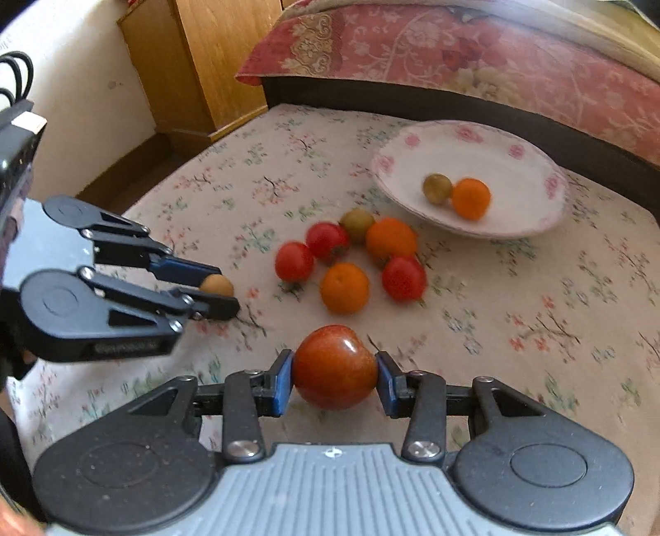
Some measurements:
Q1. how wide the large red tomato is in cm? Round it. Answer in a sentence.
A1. A grasp on the large red tomato requires a jaw opening of about 3 centimetres.

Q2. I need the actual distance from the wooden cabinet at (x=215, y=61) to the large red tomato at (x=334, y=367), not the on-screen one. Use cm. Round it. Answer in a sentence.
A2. Between the wooden cabinet and the large red tomato, the distance is 87 centimetres.

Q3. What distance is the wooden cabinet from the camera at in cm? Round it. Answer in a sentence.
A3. The estimated depth of the wooden cabinet from the camera is 62 centimetres.

